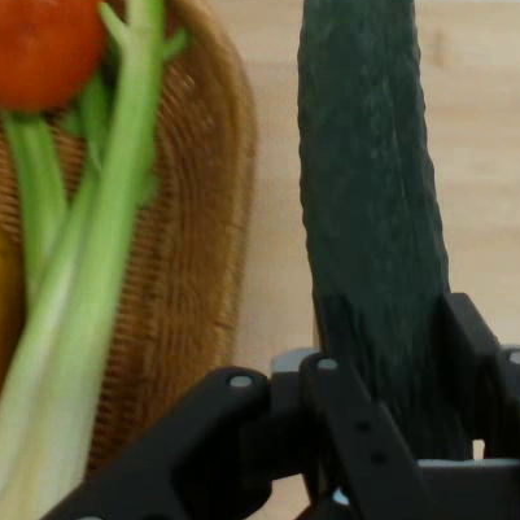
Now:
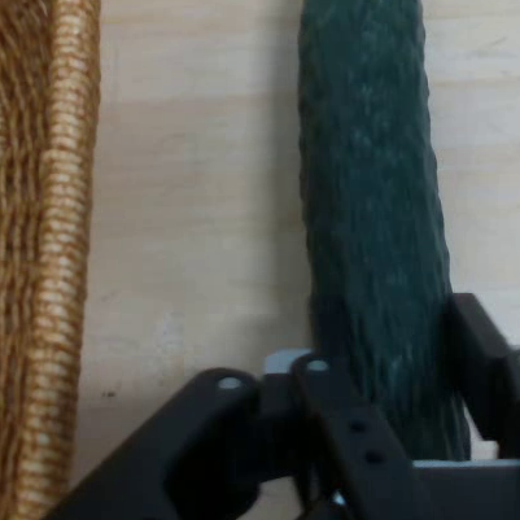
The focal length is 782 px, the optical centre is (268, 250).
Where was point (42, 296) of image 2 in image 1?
[221, 302]
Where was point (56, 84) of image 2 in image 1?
[233, 192]
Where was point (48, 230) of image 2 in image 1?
[226, 268]
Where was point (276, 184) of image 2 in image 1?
hidden
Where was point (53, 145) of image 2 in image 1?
[230, 224]
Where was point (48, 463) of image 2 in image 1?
hidden
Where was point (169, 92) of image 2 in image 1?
[278, 176]
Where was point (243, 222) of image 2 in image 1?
hidden
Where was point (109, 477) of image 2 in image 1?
on the gripper
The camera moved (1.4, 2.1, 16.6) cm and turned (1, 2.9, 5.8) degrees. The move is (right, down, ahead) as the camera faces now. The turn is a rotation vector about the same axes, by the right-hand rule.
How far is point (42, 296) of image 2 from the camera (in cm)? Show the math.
In image 1: (221, 302)
Lens distortion: small
Without the rotation = (221, 302) rotated by (-1, -2.9, -5.8) degrees = (187, 322)
Parallax in x = 187 − 42 = 145 px
Pixels from centre = 187 − 268 = -81 px
Depth = (focal length × move right − pixels from centre × move ahead) ÷ parallax = (782 × 1.4 − (-81) × 16.6) ÷ 145 = (1094.8 − (-1344.6)) ÷ 145 = 2439.4 ÷ 145 = 16.8 cm
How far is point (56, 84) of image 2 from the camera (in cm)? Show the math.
In image 1: (233, 192)
Lens distortion: small
Without the rotation = (233, 192) rotated by (-1, -2.9, -5.8) degrees = (188, 211)
Parallax in x = 188 − 56 = 132 px
Pixels from centre = 188 − 268 = -80 px
Depth = (focal length × move right − pixels from centre × move ahead) ÷ parallax = (782 × 1.4 − (-80) × 16.6) ÷ 132 = (1094.8 − (-1328)) ÷ 132 = 2422.8 ÷ 132 = 18.4 cm
